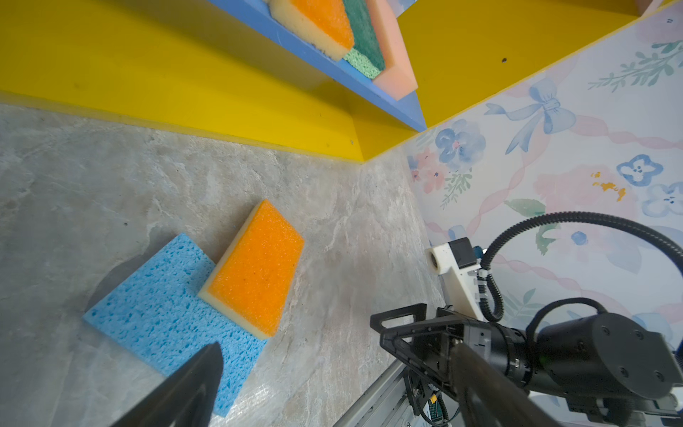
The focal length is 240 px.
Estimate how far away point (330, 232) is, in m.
0.37
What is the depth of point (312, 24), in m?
0.16
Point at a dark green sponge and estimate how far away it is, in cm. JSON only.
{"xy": [366, 59], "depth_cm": 22.5}
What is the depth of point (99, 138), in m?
0.18
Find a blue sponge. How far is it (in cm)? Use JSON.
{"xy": [153, 315], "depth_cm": 17.0}
